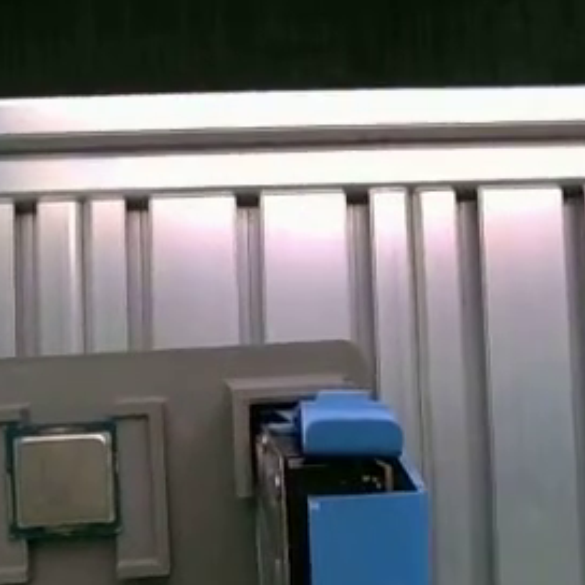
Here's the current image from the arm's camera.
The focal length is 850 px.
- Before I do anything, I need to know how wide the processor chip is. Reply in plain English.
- About 3.4 centimeters across.
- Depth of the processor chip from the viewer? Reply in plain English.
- The camera is 27.8 centimeters from the processor chip.
